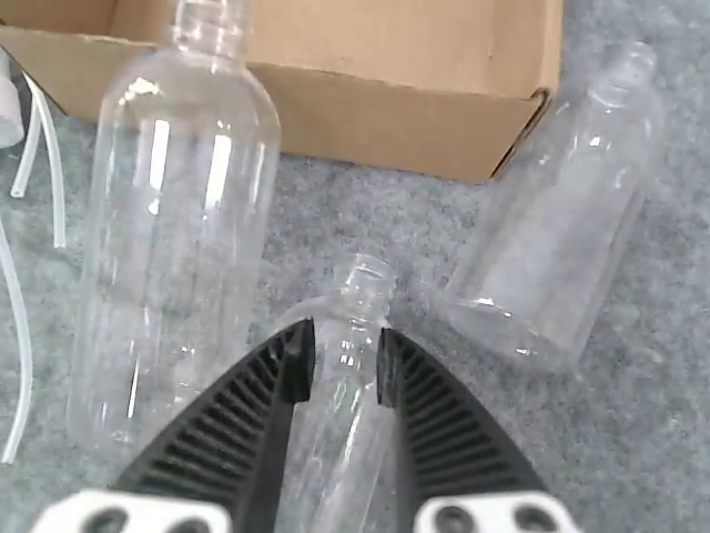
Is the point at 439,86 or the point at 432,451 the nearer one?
the point at 432,451

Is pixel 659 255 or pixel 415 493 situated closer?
pixel 415 493

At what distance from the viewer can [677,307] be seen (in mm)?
161

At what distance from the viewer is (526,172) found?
169 mm

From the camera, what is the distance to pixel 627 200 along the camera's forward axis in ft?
0.550

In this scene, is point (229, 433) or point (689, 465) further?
point (689, 465)

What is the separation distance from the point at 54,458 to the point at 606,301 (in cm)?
17.7

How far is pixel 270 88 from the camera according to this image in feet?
0.474

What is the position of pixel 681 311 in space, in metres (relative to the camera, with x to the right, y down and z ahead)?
(0.101, 0.014, 0.161)

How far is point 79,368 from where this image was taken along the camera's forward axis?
15.5 centimetres

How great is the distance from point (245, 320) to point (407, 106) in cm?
8.2

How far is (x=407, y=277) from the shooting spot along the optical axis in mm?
162

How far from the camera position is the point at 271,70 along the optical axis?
136mm

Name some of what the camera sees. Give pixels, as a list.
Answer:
- small clear bottle (356, 300)
- uncapped bottle (171, 234)

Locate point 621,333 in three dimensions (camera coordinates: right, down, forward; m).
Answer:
(0.081, 0.021, 0.159)

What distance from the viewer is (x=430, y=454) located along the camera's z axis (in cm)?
8.9

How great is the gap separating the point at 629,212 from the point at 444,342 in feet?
0.249

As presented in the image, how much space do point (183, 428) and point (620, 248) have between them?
5.58 inches
